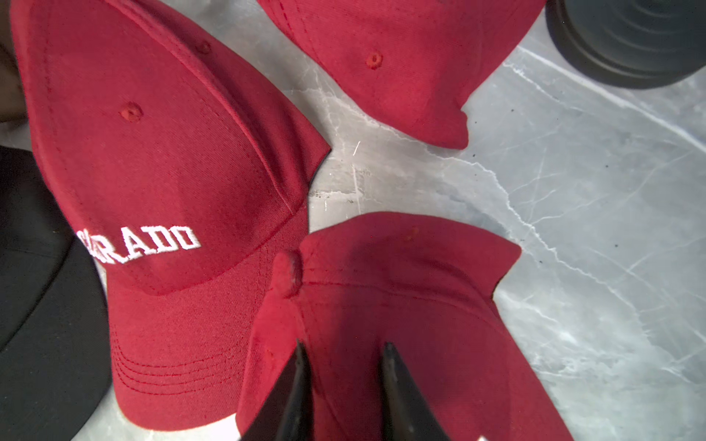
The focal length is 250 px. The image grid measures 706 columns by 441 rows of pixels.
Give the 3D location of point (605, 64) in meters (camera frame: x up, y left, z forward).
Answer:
(0.096, -0.178, 0.169)

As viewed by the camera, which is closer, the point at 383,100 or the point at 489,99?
the point at 383,100

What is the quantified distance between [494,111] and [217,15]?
0.25 metres

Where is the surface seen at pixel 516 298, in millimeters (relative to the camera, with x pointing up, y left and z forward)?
(-52, -116, 167)

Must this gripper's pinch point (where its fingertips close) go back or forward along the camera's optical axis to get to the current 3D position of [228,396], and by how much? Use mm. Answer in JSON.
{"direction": "forward", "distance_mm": 50}

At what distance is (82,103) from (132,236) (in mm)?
59

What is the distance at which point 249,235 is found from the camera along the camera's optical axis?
0.16 m

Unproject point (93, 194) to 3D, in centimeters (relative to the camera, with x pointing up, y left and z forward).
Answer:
(0.9, 11.7, 11.5)

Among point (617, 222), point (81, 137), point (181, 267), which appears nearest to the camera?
point (81, 137)

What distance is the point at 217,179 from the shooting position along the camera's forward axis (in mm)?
135

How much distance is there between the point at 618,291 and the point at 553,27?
0.585ft

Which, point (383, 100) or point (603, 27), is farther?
point (603, 27)

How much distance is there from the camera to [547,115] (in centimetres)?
17.9

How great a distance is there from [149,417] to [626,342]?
296 mm

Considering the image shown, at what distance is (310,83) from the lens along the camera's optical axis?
0.665 ft

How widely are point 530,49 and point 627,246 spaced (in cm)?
14.5

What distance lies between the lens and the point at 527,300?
0.17 metres

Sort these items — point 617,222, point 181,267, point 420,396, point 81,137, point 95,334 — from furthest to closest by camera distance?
point 95,334
point 617,222
point 181,267
point 81,137
point 420,396

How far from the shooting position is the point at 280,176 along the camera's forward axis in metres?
0.16

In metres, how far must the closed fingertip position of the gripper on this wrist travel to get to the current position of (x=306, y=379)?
0.02

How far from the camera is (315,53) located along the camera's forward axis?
123 millimetres

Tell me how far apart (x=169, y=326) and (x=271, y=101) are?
0.472ft

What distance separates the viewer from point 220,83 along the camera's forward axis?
131 millimetres

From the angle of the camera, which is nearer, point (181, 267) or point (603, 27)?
point (181, 267)

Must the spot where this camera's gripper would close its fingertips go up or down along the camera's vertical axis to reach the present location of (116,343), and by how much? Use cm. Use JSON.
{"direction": "down", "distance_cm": 2.3}

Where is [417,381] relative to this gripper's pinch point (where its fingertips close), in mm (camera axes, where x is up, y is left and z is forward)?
(-9, -27, 0)

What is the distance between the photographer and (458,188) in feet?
0.59
